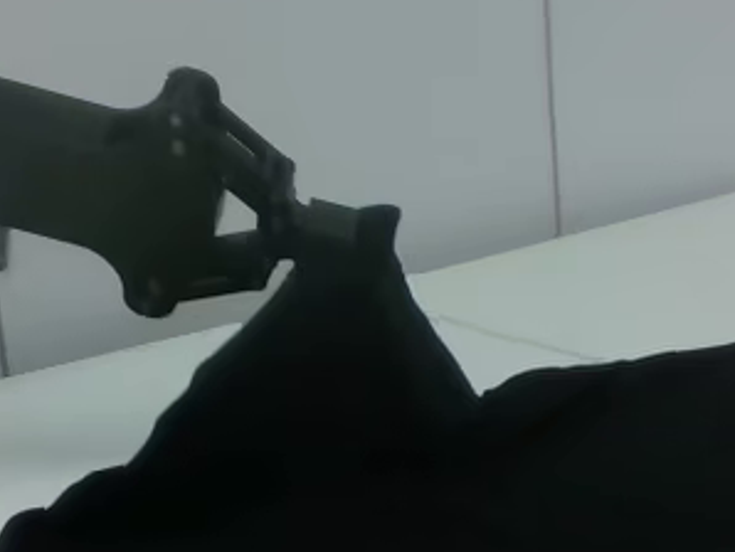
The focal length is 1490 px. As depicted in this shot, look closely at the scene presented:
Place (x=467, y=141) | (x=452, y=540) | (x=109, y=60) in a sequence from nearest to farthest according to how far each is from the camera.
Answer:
1. (x=452, y=540)
2. (x=109, y=60)
3. (x=467, y=141)

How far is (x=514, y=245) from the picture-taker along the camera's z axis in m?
1.047

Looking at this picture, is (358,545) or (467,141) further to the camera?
(467,141)

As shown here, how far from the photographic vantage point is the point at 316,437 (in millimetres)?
588

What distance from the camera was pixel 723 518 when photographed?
0.534m

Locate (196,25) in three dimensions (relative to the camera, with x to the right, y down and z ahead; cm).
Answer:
(-10.4, -15.2, 91.3)

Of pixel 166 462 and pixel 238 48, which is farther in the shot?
pixel 238 48

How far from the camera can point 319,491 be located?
585mm

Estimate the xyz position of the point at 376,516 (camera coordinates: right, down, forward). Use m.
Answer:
(0.003, 0.090, 0.556)

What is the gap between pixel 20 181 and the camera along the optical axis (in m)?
0.540

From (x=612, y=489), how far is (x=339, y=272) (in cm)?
13.2

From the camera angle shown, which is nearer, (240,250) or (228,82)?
(240,250)

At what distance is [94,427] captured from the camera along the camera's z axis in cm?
71.8

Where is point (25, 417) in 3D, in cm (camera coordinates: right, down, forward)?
(-17.3, 7.2, 74.8)

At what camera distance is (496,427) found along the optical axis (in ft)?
2.037

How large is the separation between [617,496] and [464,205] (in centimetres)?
48.1

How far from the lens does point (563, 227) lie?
3.489ft

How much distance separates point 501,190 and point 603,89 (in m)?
0.103

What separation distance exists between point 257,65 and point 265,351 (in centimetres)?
39.6

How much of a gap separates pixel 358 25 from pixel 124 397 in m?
0.321

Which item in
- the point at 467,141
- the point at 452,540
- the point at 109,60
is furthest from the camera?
the point at 467,141

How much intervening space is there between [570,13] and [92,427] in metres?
0.486

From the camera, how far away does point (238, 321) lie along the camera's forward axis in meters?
0.961
